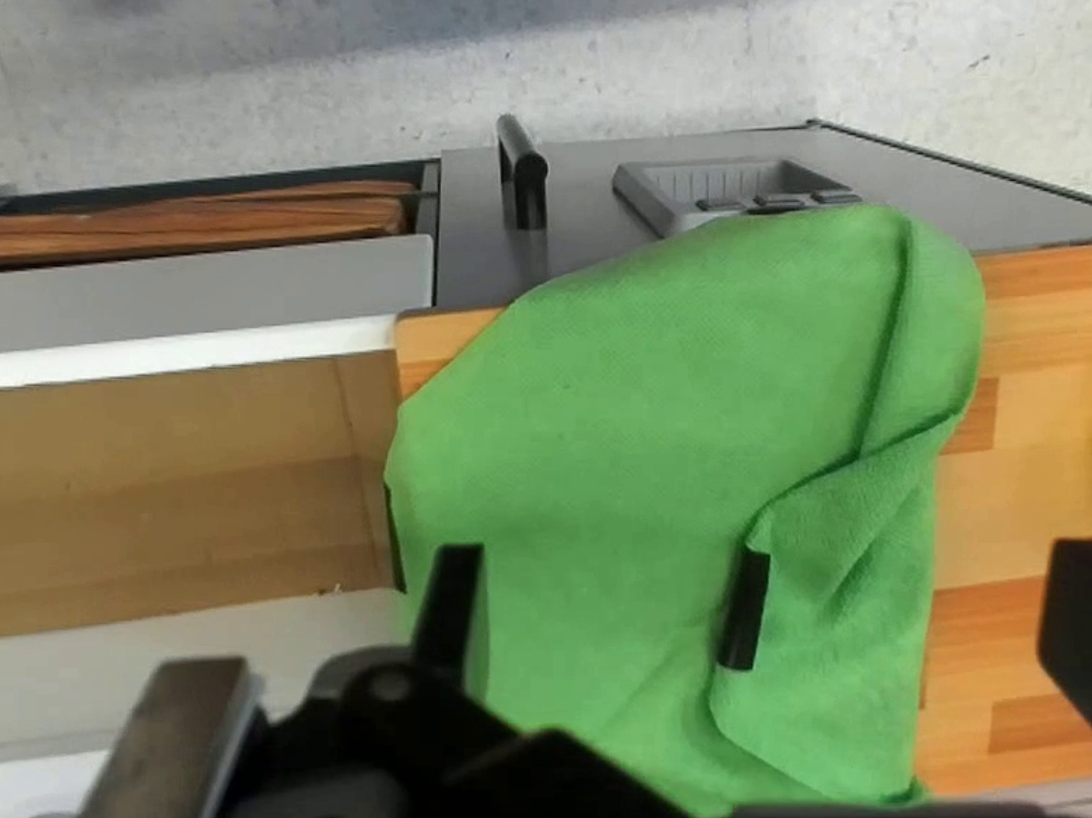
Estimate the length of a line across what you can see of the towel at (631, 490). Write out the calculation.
Actual size ≈ 20.8 cm
Endpoints: (389, 460), (932, 529)
Size in the image = √((932 − 389)² + (529 − 460)²) = 547 px
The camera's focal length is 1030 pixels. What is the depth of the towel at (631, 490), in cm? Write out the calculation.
Depth = focal length × actual size / size in the image = 1030 × 20.8 / 547 = 39.2 cm
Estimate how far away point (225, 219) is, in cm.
62.2
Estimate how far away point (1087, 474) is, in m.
0.425
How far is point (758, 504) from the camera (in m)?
0.393
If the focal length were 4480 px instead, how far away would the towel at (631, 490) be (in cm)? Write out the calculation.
Depth = focal length × actual size / size in the image = 4480 × 20.8 / 547 = 170.4 cm
